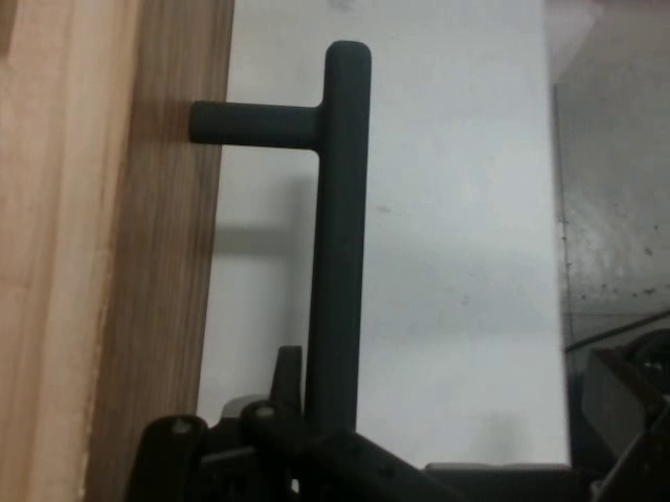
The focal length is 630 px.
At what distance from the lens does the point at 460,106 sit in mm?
278

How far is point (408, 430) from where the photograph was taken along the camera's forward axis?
25.0 cm

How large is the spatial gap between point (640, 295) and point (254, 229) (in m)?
0.73

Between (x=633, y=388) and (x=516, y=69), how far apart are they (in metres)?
0.18

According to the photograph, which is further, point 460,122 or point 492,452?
point 460,122

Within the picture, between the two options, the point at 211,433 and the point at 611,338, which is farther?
the point at 611,338

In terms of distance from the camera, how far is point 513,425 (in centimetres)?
25.1

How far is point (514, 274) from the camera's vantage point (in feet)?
0.86

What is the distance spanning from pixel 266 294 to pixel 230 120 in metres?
0.10

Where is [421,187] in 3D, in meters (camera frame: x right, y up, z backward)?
(0.037, 0.027, -0.270)

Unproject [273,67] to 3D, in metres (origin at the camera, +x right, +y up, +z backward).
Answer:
(-0.027, 0.081, -0.281)

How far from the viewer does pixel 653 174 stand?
0.89 meters

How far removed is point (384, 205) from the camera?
269 millimetres

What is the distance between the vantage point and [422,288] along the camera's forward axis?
0.26 metres

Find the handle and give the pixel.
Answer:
(341, 229)

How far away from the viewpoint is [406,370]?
10.02 inches

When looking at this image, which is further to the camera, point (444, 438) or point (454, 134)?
point (454, 134)

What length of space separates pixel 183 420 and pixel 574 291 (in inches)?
31.73
